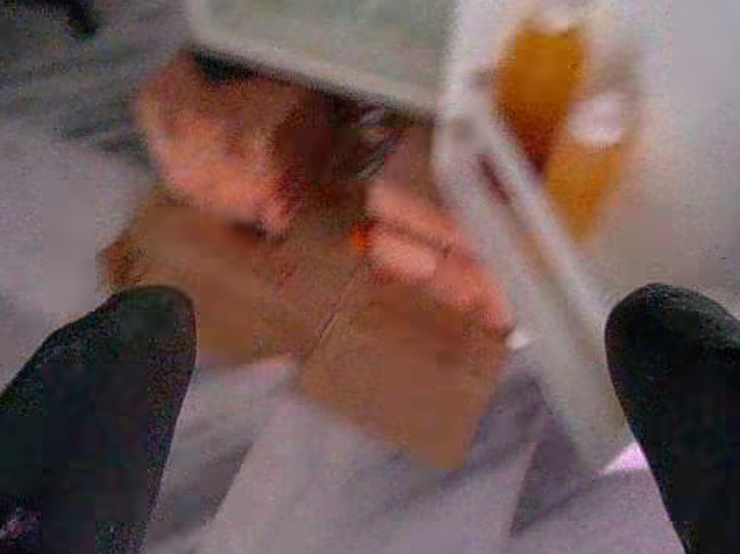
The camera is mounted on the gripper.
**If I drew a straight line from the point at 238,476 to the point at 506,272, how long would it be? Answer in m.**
0.447 m

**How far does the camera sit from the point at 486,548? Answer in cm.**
77.7 cm

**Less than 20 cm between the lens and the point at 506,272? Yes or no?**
no

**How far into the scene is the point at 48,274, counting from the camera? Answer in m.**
0.965 m

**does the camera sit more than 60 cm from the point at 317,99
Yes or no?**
yes

